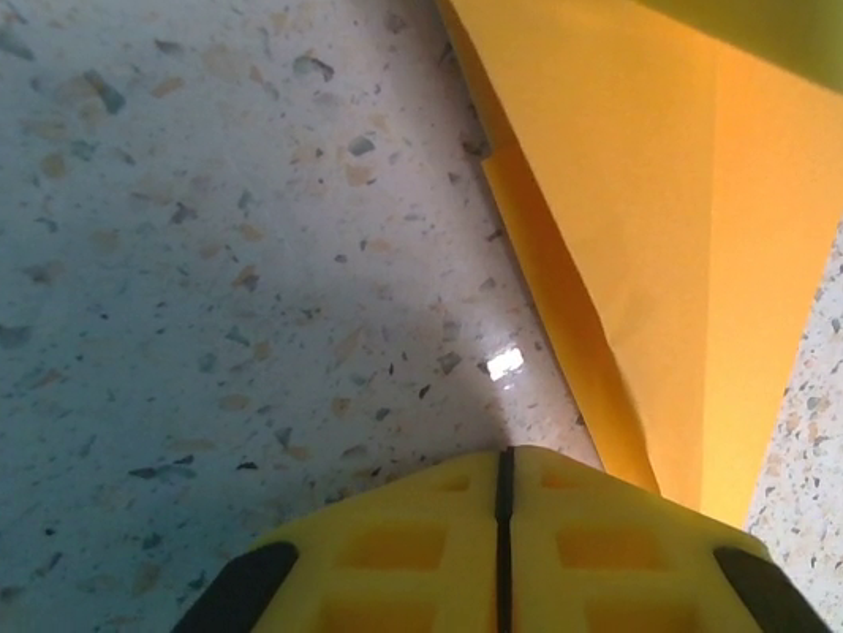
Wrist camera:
Prompt: how far r the fingers from the paper @ (685,189)
I need it in inches. Roughly is fine. Leave out the unit.
Response: 2

